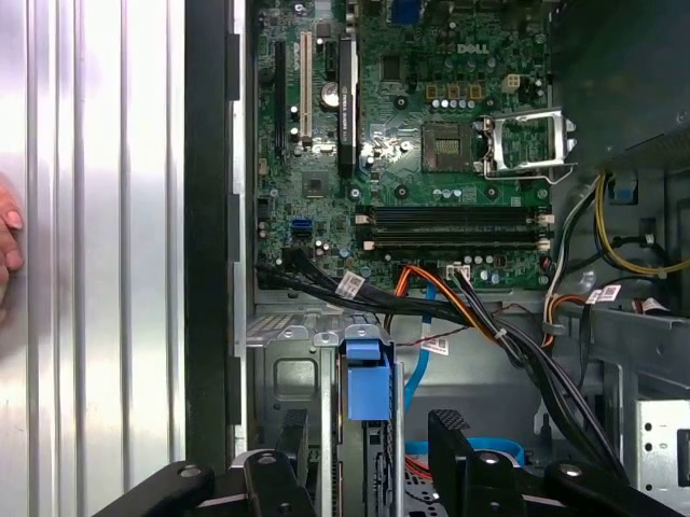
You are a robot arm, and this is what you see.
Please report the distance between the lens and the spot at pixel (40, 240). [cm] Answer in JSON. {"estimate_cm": 36.6}
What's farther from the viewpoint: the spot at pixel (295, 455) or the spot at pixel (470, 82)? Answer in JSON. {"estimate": "spot at pixel (470, 82)"}
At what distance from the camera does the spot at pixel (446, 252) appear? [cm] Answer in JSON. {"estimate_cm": 34.7}
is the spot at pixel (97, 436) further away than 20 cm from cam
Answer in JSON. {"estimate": true}
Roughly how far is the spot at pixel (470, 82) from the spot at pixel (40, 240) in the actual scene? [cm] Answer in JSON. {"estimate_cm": 39.1}
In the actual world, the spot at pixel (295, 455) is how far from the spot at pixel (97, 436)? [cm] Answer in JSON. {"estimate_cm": 33.1}
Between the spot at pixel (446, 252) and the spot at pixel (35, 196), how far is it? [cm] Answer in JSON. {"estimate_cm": 35.5}
